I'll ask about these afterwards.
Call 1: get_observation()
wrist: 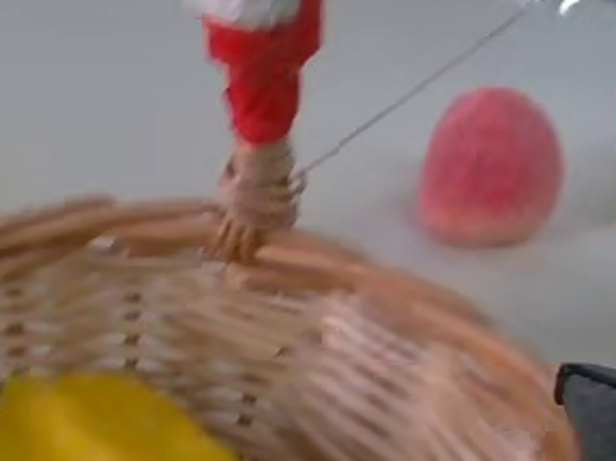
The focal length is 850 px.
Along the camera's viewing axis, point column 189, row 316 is 22.1 cm out.
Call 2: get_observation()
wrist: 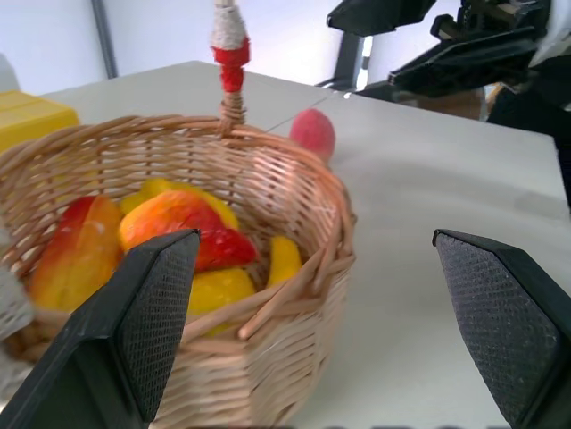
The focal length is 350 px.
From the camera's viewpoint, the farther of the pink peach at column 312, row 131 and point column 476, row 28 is the pink peach at column 312, row 131.
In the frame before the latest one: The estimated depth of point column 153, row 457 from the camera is 19.3 cm.
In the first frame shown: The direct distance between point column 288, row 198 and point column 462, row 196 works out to 18.3 cm.
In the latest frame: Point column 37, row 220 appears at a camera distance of 21.0 cm.
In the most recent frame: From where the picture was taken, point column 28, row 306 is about 10.1 cm away.
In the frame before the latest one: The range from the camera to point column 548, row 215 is 38.6 cm.
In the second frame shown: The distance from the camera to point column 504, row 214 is 37.4 cm.
